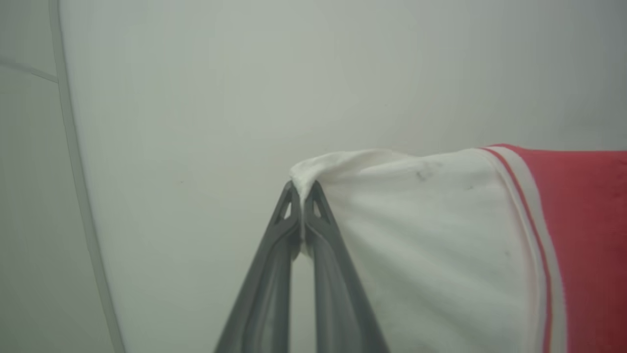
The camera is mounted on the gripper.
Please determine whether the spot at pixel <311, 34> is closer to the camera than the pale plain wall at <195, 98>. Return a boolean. false
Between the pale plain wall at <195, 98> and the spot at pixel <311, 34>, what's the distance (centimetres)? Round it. 37 cm
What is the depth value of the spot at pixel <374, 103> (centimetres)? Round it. 66 cm
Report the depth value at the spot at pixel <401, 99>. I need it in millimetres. 663 mm
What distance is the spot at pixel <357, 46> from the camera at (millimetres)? 678 mm
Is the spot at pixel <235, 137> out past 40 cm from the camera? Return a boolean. true
